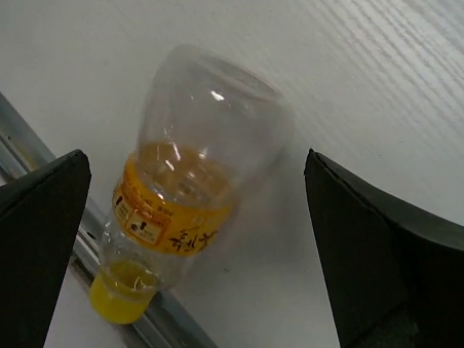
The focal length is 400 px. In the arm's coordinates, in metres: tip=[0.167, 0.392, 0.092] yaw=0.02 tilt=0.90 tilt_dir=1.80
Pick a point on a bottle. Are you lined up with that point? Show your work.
Bottle: at (217, 125)
Spot straight below the gripper: (236, 145)
Offset right in the image ~ -0.011 m
Offset up in the image ~ 0.010 m
Image right, in the arm's axes = (cos(yaw), sin(yaw)) = (cos(0.02), sin(0.02)) = (1.000, 0.020)
Image up, in the arm's axes = (-sin(yaw), cos(yaw)) = (-0.020, 1.000)
Move = offset right * image right + offset up * image up = -0.011 * (1.000, 0.020) + 0.010 * (-0.020, 1.000) = (-0.011, 0.010) m
Goal = tip + move = (0.167, 0.392) + (-0.011, 0.010) = (0.156, 0.402) m
Length of the move = sqrt((-0.011)**2 + 0.010**2) = 0.015 m
Lined up (within 0.02 m)? 0.015 < 0.02, so yes
